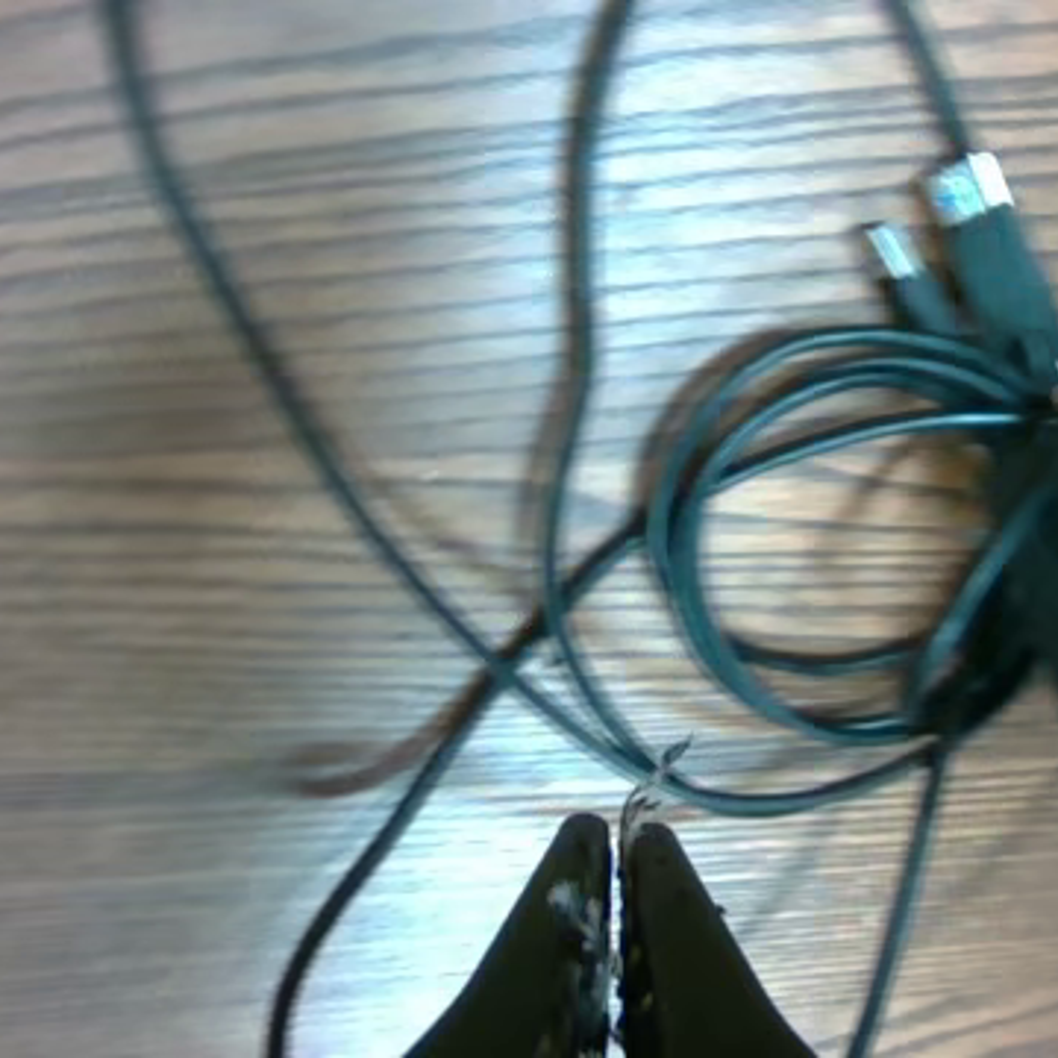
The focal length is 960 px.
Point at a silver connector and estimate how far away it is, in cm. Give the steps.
Location: (968, 189)
Endpoints: (932, 201), (1000, 174)
Span in the image = sqrt((1000 - 932)^2 + (201 - 174)^2) = 73 px
Actual span: about 1.6 cm
Depth = focal length * actual span / span in the image = 960 * 1.6 / 73 = 21.0 cm
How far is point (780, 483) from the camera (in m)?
0.23
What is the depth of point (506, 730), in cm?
23.2
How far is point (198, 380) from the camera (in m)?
0.20
